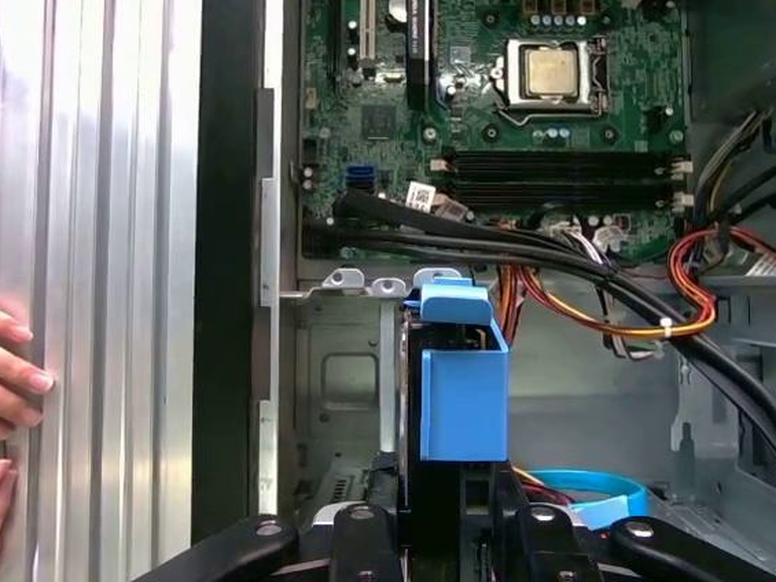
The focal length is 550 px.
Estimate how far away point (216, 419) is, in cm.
17.6
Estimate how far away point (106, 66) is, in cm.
36.0
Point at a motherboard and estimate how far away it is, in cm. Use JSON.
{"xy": [492, 66], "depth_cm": 34.3}
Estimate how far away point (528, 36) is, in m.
0.344
